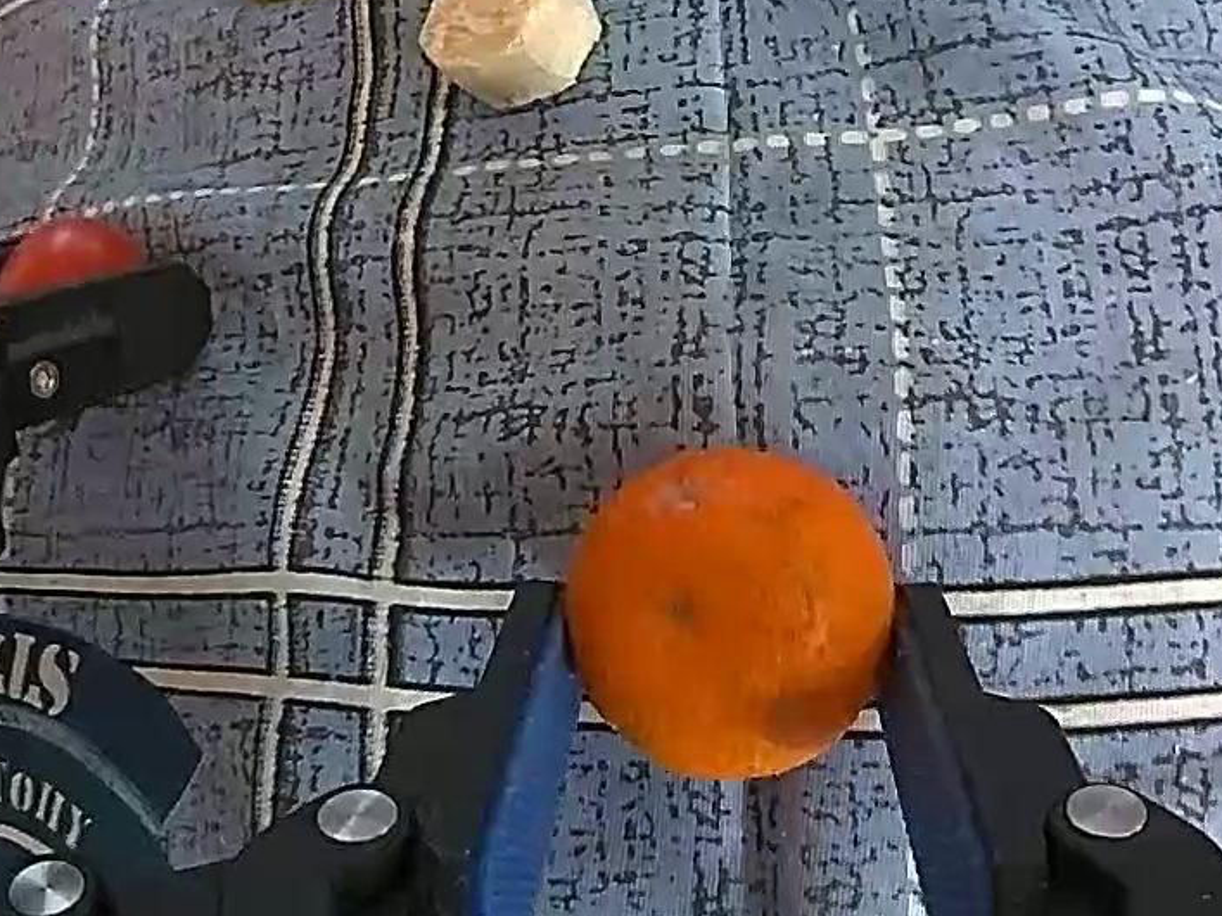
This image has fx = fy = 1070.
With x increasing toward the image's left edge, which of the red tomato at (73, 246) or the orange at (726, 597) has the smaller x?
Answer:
the orange
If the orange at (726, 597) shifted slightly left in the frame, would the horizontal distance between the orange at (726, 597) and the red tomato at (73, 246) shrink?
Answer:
yes
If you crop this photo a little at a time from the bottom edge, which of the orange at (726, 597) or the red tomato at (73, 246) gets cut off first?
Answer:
the orange
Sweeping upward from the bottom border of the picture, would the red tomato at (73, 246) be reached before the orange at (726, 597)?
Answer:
no
